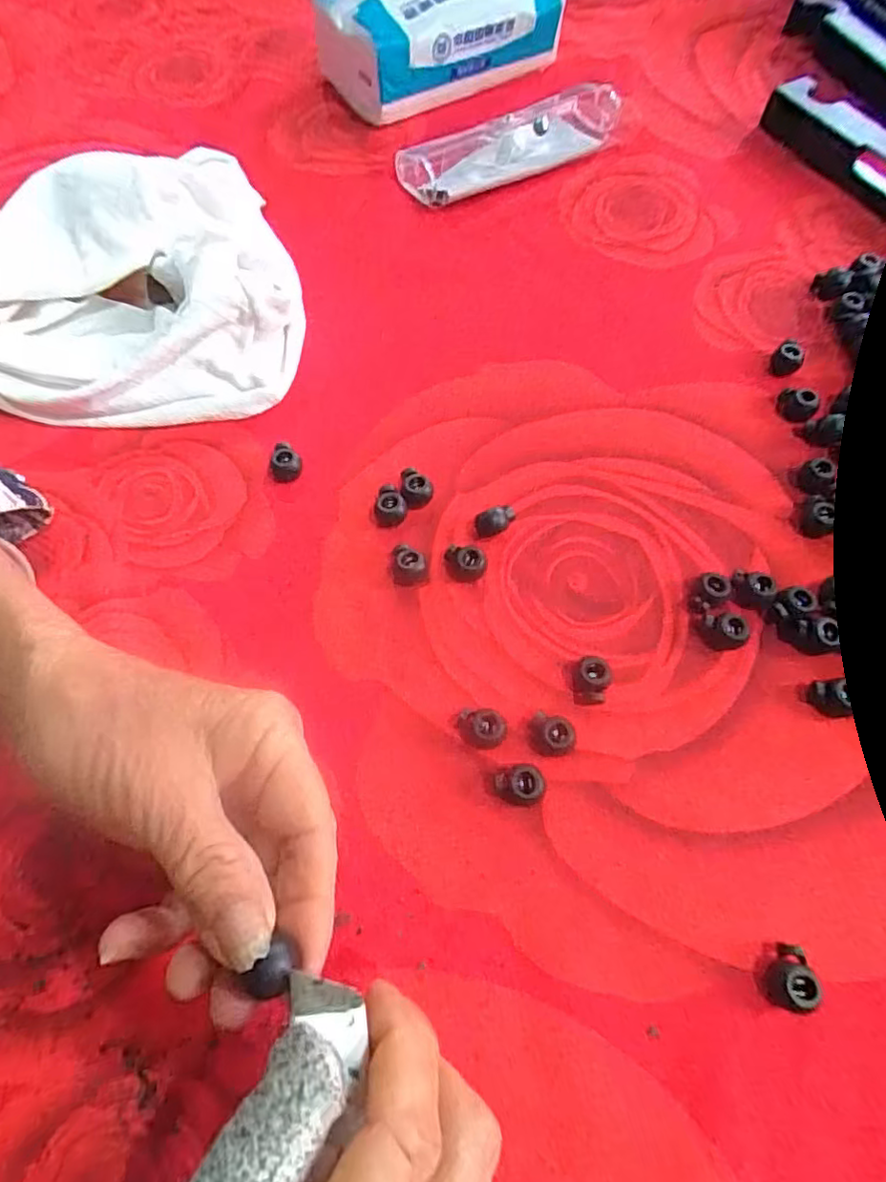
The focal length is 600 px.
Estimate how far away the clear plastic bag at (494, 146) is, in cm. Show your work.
Opposite edges: (398, 184), (621, 105)
True size ~ 15.8 cm
Size in the image = sqrt((621 - 398)**2 + (184 - 105)**2) = 237 px
Depth = focal length * true size / size in the image = 600 * 15.8 / 237 = 40.0 cm
